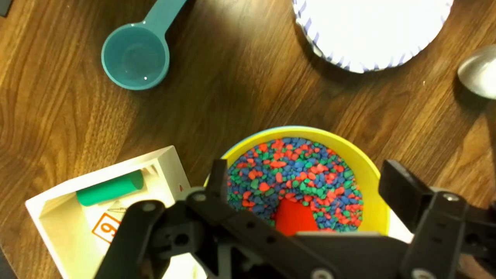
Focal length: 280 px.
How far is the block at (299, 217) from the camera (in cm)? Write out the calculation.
Actual span ≈ 3.6 cm
Opposite edges: (275, 217), (313, 217)
Apparent span = 313 - 275 = 38 px
Distance from the camera = focal length × actual span / apparent span = 280 × 3.6 / 38 = 26.5 cm
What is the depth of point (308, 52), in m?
0.31
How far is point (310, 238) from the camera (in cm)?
9.4
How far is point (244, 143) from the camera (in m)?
0.25
